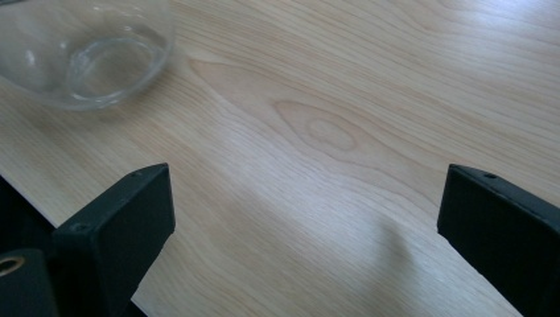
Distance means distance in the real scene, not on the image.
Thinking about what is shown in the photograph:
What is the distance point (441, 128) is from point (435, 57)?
1.83 inches

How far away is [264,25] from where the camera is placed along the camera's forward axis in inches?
6.72

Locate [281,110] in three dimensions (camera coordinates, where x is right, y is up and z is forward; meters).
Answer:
(0.001, 0.024, 0.142)

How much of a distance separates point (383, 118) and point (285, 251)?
0.08m

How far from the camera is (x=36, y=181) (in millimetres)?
129

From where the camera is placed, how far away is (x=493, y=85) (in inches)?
5.75

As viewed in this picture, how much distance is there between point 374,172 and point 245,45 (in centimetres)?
10.1

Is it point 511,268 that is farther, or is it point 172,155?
point 172,155

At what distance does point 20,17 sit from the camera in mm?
177

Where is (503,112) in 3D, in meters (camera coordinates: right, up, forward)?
(0.109, 0.022, 0.138)

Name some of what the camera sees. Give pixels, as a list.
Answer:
- glass jar (85,54)

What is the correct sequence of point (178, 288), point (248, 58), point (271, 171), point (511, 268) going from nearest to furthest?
point (511, 268) → point (178, 288) → point (271, 171) → point (248, 58)

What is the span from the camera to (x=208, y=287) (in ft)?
0.35

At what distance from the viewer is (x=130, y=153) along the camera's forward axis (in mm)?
134

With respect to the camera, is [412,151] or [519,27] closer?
[412,151]

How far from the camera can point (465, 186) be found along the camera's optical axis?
0.08 metres

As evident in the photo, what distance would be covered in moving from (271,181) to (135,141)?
2.70 inches

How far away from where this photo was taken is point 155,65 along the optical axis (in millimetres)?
158
